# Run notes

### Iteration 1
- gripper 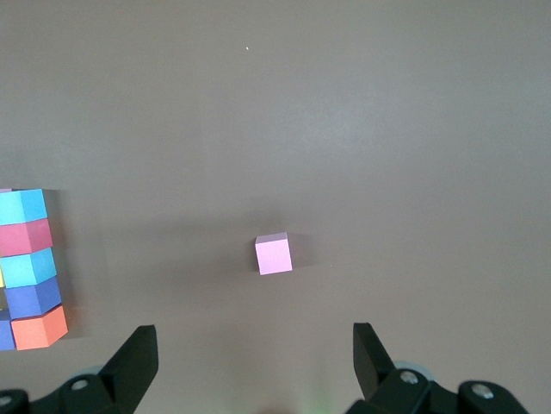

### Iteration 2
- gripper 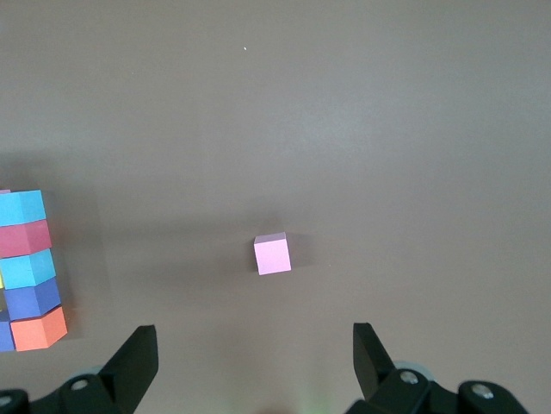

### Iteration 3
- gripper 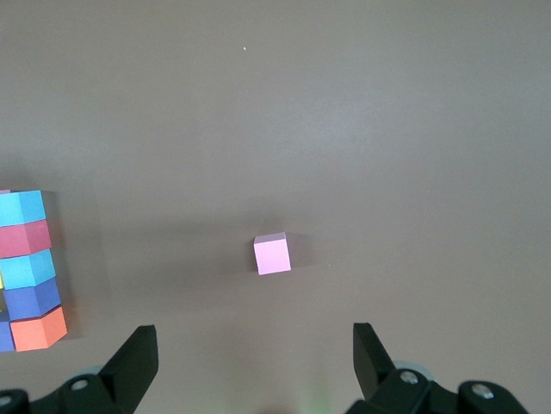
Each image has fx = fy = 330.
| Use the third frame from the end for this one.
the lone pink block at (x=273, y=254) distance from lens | 61.0cm |
